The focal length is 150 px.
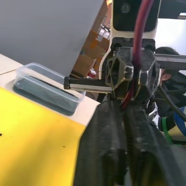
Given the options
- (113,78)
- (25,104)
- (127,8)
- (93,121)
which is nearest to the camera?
(93,121)

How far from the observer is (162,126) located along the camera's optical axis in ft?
1.012

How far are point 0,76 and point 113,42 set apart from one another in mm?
446

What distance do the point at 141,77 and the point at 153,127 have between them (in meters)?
0.023

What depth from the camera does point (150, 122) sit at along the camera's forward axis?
0.217ft

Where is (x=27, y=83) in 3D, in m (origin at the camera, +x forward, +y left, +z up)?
(0.435, 0.179, 0.026)

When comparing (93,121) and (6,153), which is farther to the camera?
(6,153)

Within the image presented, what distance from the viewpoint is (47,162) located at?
256mm

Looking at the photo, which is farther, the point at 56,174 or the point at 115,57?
the point at 56,174

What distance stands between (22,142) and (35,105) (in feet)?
0.436

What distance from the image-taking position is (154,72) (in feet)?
0.255

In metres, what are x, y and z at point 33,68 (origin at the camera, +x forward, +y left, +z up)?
(0.483, 0.183, 0.074)

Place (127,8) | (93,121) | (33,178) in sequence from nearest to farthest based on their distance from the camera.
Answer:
(93,121) → (127,8) → (33,178)

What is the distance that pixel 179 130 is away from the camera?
28.1 centimetres

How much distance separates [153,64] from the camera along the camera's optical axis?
7.8 centimetres

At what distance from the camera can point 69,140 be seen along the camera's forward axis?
0.328m

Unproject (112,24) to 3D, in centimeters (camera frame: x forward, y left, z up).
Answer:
(14.6, -1.9, 6.6)

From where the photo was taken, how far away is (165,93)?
0.202 metres

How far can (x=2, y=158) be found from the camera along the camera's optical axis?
0.229 metres

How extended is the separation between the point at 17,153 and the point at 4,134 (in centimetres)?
4.5

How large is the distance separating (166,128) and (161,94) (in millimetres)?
131

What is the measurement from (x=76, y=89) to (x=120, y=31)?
7.0cm

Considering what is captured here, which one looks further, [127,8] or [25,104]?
[25,104]
